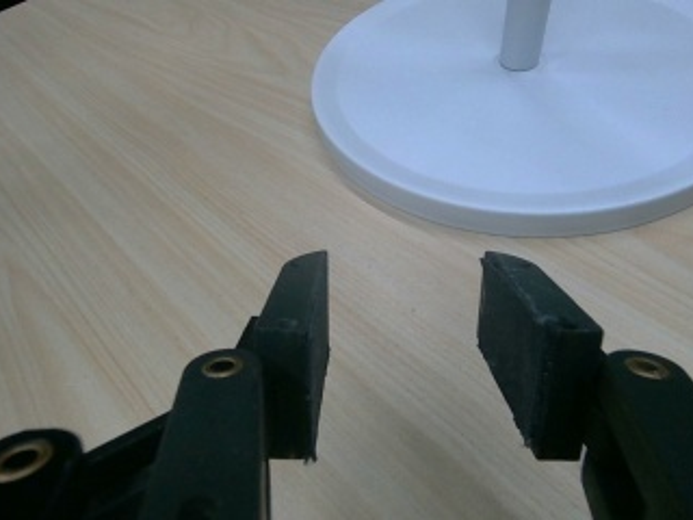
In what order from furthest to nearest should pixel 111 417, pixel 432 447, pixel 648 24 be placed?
pixel 648 24 → pixel 111 417 → pixel 432 447

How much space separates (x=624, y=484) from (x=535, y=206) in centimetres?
12.1

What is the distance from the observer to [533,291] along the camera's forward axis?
0.082m

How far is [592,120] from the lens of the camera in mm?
195

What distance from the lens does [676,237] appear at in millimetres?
165

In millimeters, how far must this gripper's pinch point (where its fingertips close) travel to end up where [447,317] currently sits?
55

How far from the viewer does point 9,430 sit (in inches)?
6.37

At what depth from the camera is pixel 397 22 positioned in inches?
10.61

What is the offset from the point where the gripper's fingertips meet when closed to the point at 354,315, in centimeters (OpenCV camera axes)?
(-1.0, 1.3, 5.6)

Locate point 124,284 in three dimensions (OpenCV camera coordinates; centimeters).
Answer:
(-9.0, 1.0, 19.4)

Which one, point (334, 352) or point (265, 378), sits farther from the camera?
point (334, 352)

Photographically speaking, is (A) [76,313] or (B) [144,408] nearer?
(B) [144,408]

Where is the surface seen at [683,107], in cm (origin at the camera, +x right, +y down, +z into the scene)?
(14.2, -6.4, 19.1)

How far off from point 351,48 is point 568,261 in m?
0.168

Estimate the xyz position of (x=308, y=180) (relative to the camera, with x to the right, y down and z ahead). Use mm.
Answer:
(-17, -36, 214)

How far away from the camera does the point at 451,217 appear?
7.13 inches

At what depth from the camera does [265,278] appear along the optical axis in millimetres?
184

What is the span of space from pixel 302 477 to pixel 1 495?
0.095 meters

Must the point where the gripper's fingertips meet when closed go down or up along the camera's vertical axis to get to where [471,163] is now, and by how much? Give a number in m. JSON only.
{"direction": "up", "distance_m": 0.046}

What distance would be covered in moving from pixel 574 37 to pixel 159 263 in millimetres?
229

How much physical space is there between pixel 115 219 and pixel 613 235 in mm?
211

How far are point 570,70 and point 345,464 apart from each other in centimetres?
20.1

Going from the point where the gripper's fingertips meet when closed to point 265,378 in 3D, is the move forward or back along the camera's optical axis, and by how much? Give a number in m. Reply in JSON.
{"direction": "back", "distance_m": 0.038}

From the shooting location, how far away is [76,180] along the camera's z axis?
9.51 inches

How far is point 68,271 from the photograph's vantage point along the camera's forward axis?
0.203 meters

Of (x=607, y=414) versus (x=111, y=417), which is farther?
(x=111, y=417)

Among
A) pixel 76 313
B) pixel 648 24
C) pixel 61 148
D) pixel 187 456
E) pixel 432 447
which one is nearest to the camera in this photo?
pixel 187 456
